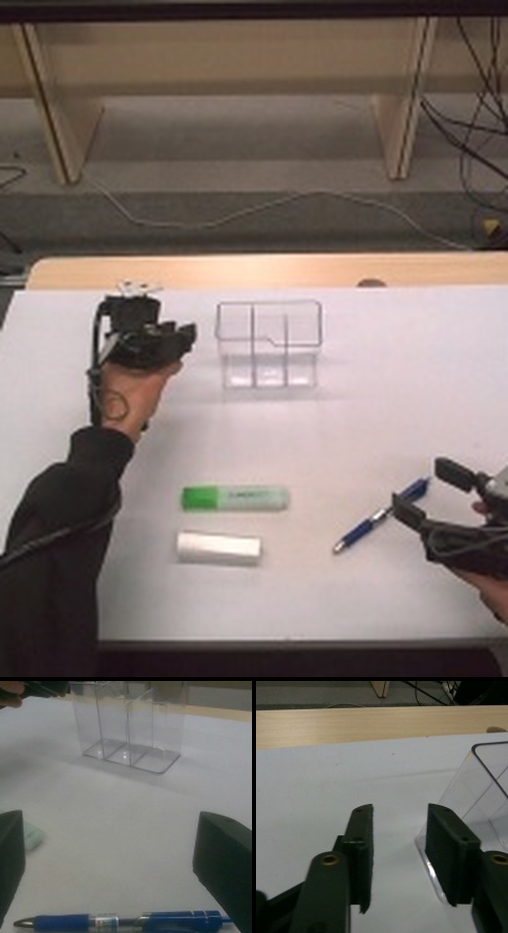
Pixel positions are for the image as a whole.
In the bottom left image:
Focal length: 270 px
Which one is closer up, point (100, 921) or point (42, 881)?
=> Point (100, 921) sits closer.
Which one is closer up, the pen at (119, 922) or point (216, 788)?
=> The pen at (119, 922) sits closer.
Which one is closer up, point (225, 897) or point (181, 880)?
=> Point (225, 897) sits closer.
Find the distance between point (77, 812) and the camera. I need it in centimetres.
=> 29 cm from the camera.
